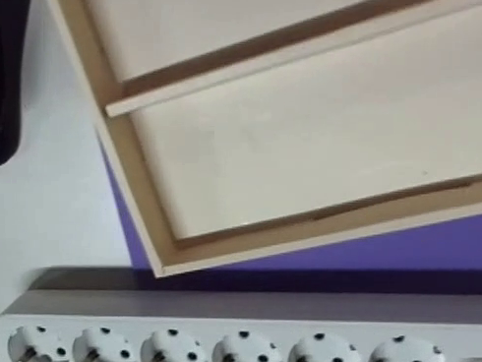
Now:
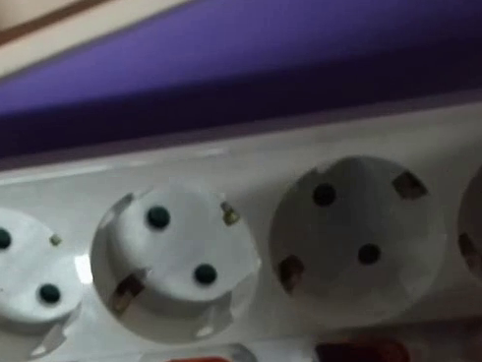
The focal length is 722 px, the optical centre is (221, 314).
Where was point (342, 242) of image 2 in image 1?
[325, 355]
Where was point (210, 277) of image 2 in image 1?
[265, 360]
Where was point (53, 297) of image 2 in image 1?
[193, 357]
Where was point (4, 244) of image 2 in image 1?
[174, 333]
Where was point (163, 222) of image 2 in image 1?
[246, 335]
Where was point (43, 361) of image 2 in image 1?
out of view
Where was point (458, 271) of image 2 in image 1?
out of view
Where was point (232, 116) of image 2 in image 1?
[284, 284]
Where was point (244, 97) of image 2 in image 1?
[291, 277]
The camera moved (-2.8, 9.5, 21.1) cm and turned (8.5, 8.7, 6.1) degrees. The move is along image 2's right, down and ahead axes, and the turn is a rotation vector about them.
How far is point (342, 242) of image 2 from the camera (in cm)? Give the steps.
In image 1: (325, 355)
Lens distortion: small
Corrected for the turn = (325, 355) rotated by (-8.5, -8.7, -6.1) degrees = (225, 458)
Parallax in y = 458 - 242 = 216 px
Pixels from centre = 458 - 314 = 144 px
Depth = (focal length · move down - pixels from centre · move ahead) / parallax = (722 · 9.5 - 144 · 21.1) / 216 = (6859 - 3038.4) / 216 = 3820.6 / 216 = 17.7 cm
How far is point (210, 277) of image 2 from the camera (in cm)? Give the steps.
In image 1: (265, 360)
Lens distortion: small
Corrected for the turn = (265, 360) rotated by (-8.5, -8.7, -6.1) degrees = (165, 470)
Parallax in y = 470 - 277 = 193 px
Pixels from centre = 470 - 314 = 156 px
Depth = (focal length · move down - pixels from centre · move ahead) / parallax = (722 · 9.5 - 156 · 21.1) / 193 = (6859 - 3291.6) / 193 = 3567.4 / 193 = 18.5 cm
